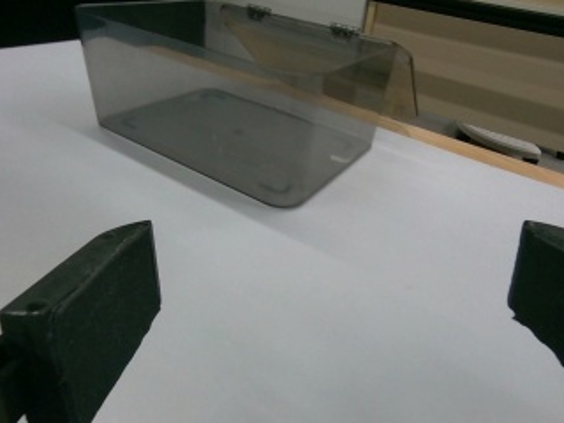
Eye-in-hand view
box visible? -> yes
